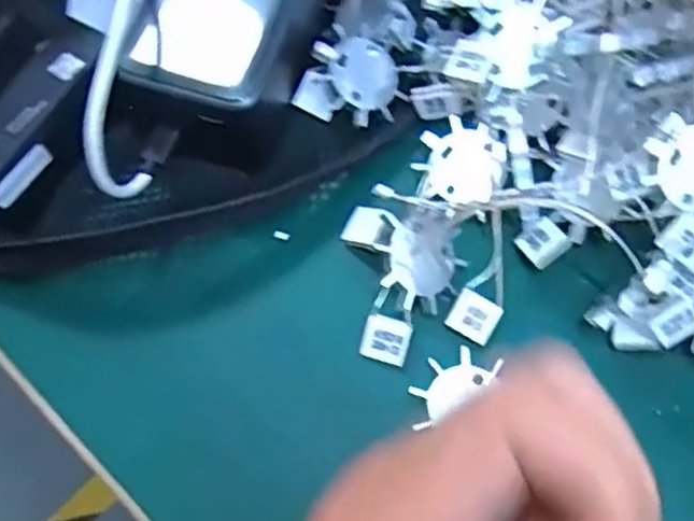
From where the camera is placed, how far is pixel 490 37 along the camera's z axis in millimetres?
279

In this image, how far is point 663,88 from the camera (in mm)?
262

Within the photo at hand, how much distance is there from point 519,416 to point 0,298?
21.9 cm

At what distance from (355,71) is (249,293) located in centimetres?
9.6

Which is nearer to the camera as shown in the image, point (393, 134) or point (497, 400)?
point (497, 400)

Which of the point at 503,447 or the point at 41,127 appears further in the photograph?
the point at 41,127

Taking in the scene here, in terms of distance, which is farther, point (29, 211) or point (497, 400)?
point (29, 211)

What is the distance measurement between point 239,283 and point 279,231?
25mm

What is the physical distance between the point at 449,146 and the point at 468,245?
0.039 m

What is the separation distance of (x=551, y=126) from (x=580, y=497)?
7.04 inches

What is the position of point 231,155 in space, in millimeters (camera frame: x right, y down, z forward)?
(-45, -41, 294)

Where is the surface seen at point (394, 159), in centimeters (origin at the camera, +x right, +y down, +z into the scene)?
(1.9, -4.0, 29.8)

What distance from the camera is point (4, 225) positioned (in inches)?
11.54

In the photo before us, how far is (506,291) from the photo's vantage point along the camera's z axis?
279 millimetres

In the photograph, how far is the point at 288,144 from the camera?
0.990ft

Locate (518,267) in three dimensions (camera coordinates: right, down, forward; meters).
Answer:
(0.065, 0.003, 0.282)

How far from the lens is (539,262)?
273 mm

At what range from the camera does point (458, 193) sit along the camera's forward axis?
28.8 centimetres

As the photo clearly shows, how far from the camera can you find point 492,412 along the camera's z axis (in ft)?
0.459

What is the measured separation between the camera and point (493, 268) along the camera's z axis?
27.3cm

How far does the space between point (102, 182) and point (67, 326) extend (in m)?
0.068
